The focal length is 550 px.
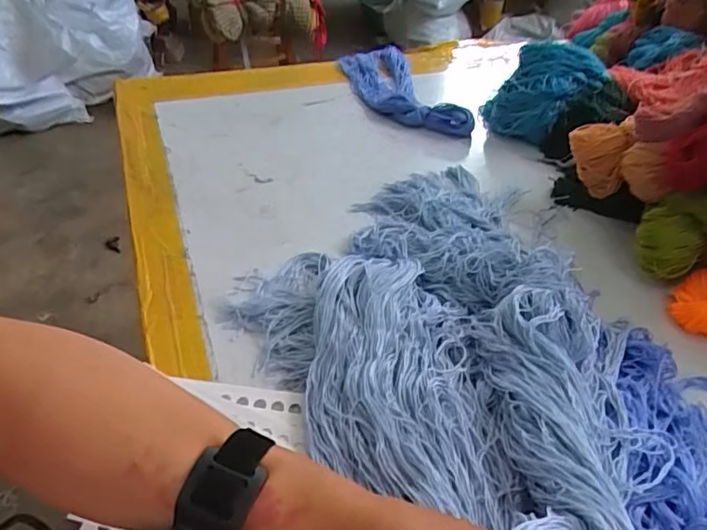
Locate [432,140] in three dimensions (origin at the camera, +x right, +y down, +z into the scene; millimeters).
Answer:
(105, -166, 729)

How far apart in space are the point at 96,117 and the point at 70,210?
0.577 metres

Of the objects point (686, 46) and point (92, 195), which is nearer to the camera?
point (686, 46)

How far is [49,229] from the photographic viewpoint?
1615 millimetres

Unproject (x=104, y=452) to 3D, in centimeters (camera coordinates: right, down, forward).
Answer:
(-12.4, 9.3, 27.7)

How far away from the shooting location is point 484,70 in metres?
0.925

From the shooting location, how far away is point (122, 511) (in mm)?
290

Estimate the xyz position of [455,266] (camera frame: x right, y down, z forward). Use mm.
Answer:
(95, 1, 506)

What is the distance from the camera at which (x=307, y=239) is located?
0.565 meters

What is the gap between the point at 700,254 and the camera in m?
0.513

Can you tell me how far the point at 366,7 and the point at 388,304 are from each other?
2.498m

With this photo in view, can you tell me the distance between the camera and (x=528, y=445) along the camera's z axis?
0.351 m

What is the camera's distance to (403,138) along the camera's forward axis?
72.5 cm

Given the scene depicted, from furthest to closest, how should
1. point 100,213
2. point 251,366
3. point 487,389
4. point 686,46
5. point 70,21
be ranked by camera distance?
1. point 70,21
2. point 100,213
3. point 686,46
4. point 251,366
5. point 487,389

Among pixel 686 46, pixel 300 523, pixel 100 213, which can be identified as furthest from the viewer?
pixel 100 213

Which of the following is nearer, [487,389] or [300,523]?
[300,523]

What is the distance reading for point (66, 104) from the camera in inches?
73.38

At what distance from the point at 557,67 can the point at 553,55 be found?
0.74 inches

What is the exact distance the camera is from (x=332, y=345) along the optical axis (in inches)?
17.05

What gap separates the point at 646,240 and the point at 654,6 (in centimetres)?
56.2

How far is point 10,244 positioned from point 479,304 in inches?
62.58

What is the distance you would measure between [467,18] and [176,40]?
132.1cm

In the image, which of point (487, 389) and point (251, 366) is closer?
point (487, 389)
